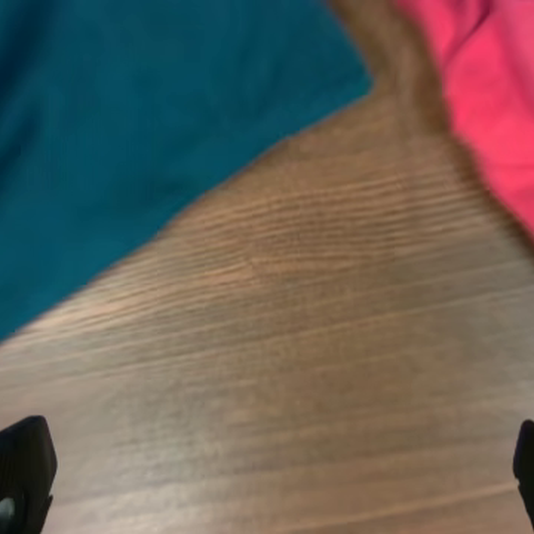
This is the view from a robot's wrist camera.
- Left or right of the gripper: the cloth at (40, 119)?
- left
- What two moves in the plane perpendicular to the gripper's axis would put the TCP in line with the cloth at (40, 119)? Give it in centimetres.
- 11.0 centimetres to the left; 4.3 centimetres up
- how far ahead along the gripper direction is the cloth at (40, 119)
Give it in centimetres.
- 14.0 centimetres
